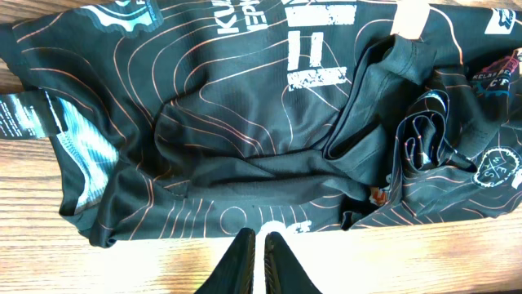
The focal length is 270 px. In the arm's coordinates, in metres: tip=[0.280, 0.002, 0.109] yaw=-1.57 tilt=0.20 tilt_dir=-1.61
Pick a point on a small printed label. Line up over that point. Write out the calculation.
Small printed label: at (501, 24)
Spot straight below the gripper: (232, 131)
Offset right in the image ≈ 0.204 m
Offset up in the image ≈ 0.068 m
Image right, in the arm's axes = (cos(yaw), sin(yaw)) = (cos(-1.57), sin(-1.57)) = (0.001, -1.000)
Image up, in the arm's axes = (-sin(yaw), cos(yaw)) = (1.000, 0.001)
Move = offset right × image right + offset up × image up = 0.204 × (0.001, -1.000) + 0.068 × (1.000, 0.001) = (0.068, -0.204) m
New position = tip + move = (0.280, 0.002) + (0.068, -0.204) = (0.348, -0.202) m
Distance to move = √(0.068² + (-0.204)²) = 0.215 m
Lined up before moving (within 0.02 m)? 0.215 ≥ 0.02, so no
